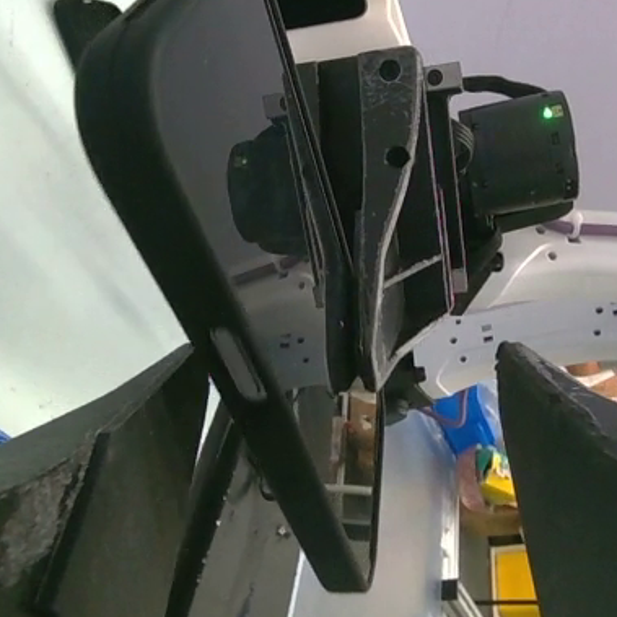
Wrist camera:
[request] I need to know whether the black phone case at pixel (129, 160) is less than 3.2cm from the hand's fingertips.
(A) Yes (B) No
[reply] B
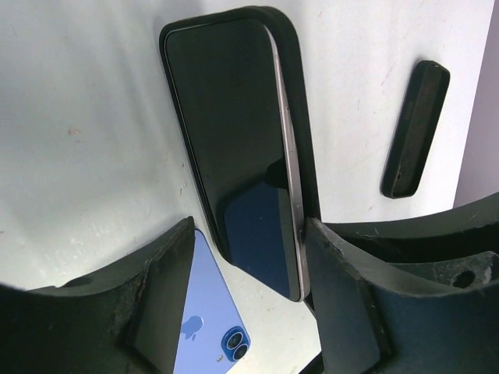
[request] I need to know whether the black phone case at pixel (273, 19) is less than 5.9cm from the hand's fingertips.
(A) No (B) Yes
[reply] A
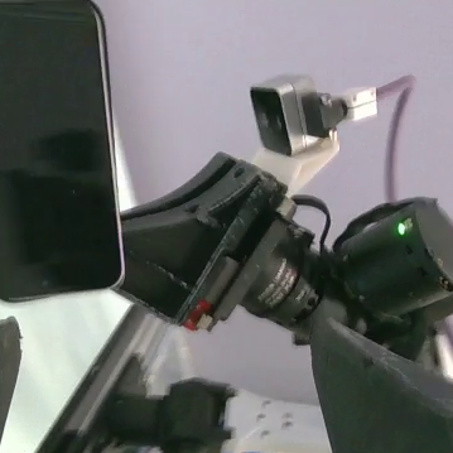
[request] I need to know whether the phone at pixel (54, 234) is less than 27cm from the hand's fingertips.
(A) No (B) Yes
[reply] B
